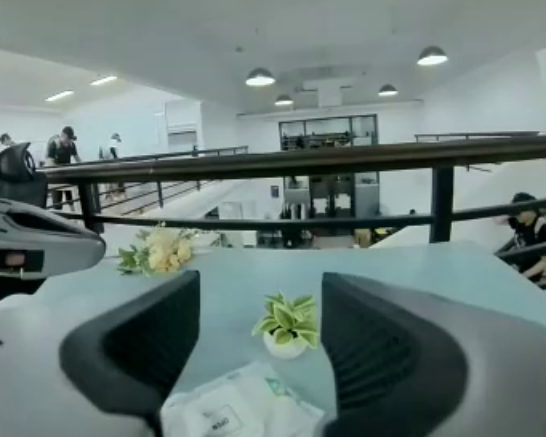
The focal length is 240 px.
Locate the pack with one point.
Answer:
(224, 434)

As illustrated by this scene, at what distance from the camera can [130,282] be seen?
516 millimetres

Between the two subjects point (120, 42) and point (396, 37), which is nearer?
point (120, 42)

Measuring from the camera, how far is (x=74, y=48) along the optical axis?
70.29 inches

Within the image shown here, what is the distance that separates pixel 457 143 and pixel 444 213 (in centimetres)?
21.4

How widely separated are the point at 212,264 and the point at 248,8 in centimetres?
400.2

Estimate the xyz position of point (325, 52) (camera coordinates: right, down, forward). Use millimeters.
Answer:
(1239, -3619, 4455)

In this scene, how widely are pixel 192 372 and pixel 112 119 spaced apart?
21.287 feet

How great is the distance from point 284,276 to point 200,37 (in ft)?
15.12

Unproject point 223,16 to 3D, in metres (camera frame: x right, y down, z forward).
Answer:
(-0.789, -3.191, 2.943)

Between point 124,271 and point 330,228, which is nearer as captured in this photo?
point 124,271

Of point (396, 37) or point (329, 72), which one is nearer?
point (396, 37)

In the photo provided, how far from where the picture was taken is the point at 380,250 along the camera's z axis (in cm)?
62.2

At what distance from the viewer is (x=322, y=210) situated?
748.3 cm

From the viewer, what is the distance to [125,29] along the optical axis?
217.7 centimetres

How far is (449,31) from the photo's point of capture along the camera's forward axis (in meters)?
3.08

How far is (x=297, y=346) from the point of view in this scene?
1.036 ft

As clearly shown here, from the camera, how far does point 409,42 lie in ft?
12.57
